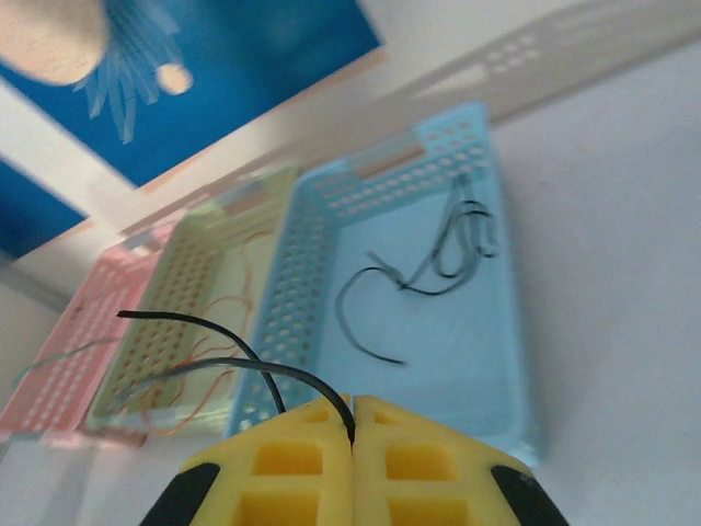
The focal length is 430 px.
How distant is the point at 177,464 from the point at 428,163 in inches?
15.45

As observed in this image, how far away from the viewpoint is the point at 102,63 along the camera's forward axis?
0.485m

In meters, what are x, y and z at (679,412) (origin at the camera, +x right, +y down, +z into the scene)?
(0.186, 0.084, 0.239)

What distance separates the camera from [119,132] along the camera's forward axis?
558 mm

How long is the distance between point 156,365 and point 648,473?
1.540 ft

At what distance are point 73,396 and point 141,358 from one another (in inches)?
8.22

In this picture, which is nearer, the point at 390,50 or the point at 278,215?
the point at 390,50

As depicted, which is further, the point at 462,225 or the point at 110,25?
the point at 110,25

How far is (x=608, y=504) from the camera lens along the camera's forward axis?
0.232 meters

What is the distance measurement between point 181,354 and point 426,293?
0.319 metres

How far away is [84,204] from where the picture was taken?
66.8 centimetres

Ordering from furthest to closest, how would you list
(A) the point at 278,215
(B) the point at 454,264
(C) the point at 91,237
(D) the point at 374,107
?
(C) the point at 91,237, (A) the point at 278,215, (D) the point at 374,107, (B) the point at 454,264

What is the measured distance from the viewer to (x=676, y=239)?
294 millimetres

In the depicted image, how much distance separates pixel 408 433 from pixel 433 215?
376mm

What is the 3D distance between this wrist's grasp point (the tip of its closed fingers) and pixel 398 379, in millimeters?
263

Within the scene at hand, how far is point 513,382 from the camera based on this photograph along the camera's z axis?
21.7 cm

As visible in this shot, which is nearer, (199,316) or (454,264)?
(454,264)

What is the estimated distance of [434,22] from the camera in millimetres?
424

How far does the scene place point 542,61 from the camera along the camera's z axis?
1.460ft

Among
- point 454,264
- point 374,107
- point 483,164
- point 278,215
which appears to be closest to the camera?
point 454,264

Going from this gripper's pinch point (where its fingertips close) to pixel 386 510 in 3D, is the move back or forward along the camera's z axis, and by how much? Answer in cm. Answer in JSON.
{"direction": "back", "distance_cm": 3.9}

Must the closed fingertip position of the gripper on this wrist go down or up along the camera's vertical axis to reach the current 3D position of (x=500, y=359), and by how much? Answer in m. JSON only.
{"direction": "down", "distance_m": 0.036}

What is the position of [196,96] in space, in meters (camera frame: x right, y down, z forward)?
(-0.180, -0.197, 0.509)

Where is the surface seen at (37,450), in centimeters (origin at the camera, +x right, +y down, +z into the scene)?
(-43.8, 26.5, 60.2)

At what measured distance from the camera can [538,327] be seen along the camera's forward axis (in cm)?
31.2

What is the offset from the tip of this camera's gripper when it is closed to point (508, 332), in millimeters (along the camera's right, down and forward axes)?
(86, 4, 140)

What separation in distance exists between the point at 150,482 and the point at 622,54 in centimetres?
65.3
